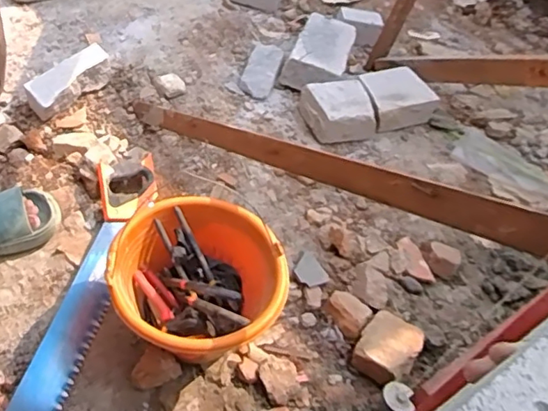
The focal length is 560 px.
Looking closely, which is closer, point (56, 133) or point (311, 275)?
point (311, 275)

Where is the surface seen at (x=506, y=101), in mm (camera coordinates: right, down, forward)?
(551, -267, 1554)

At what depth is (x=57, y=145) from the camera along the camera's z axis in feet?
3.65

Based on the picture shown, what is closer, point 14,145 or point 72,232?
point 72,232

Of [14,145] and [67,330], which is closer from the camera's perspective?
[67,330]

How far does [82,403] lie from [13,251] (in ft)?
0.99

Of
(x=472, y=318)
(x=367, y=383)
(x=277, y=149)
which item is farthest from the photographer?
(x=472, y=318)

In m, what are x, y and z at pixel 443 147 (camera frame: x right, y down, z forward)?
(0.354, -0.135, 1.358)

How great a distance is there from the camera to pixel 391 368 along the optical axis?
3.019 feet

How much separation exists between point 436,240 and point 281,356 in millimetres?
391

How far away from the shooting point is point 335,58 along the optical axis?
4.557ft

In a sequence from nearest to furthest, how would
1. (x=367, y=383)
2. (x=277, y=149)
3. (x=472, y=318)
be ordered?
(x=277, y=149) → (x=367, y=383) → (x=472, y=318)

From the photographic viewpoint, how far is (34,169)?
1.07 meters

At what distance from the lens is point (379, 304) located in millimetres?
1023

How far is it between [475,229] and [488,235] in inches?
0.53

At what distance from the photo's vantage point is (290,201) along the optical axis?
113.8 cm

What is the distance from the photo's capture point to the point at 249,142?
2.910 ft

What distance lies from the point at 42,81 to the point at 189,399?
0.71 meters

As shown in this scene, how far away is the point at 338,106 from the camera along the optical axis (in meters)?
1.25

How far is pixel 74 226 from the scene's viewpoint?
0.99m

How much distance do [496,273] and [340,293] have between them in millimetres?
310

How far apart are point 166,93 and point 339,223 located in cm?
47.7

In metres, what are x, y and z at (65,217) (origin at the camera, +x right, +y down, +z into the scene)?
(-0.390, 0.025, 0.993)
